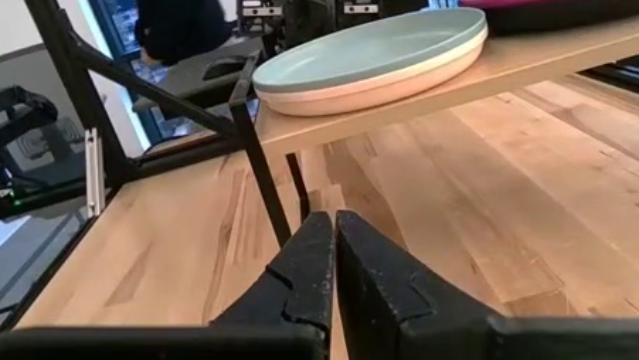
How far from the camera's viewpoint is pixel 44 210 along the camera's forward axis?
792 millimetres

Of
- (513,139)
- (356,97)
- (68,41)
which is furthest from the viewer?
(68,41)

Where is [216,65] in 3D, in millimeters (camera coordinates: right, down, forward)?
(-248, -273, 1073)

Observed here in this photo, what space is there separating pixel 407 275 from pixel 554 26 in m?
0.331

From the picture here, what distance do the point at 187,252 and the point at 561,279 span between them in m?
0.354

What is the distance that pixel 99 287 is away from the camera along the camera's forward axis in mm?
482

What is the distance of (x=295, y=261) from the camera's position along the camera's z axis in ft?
0.257

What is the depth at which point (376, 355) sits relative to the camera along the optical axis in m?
0.073

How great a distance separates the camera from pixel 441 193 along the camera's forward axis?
473 mm

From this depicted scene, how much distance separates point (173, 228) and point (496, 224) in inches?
14.41

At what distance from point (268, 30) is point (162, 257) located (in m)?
0.296

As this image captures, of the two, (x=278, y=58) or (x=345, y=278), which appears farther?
(x=278, y=58)

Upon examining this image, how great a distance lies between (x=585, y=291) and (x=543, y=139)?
0.243 m

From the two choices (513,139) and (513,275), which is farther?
(513,139)

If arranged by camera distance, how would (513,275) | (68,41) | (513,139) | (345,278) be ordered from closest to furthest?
(345,278) < (513,275) < (513,139) < (68,41)

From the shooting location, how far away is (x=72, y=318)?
1.441ft

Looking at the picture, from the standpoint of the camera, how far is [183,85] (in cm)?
111.4

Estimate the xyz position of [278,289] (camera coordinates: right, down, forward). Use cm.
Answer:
(-0.6, 1.6, 6.8)

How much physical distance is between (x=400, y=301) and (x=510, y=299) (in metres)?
0.293

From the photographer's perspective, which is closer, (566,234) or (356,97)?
(356,97)

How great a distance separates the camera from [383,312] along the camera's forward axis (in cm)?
6.8

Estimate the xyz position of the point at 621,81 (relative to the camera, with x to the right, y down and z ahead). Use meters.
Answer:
(0.381, -0.125, 0.599)

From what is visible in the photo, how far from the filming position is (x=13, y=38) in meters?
2.663
